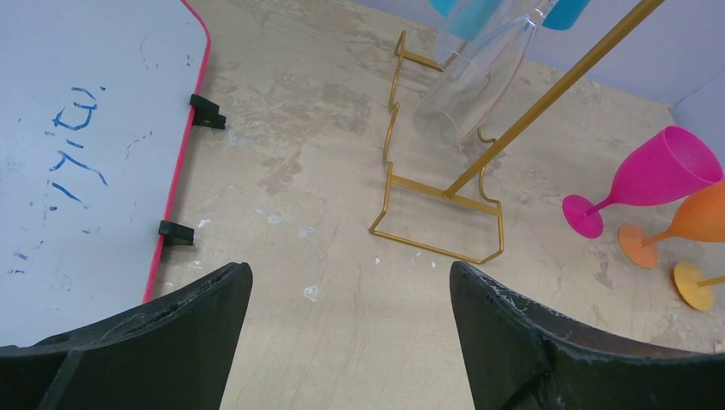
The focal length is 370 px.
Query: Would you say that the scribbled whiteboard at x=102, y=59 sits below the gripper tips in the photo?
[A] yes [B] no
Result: B
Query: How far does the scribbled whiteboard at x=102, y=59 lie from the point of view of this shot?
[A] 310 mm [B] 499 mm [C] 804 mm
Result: A
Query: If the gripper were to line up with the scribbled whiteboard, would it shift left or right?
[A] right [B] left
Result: B
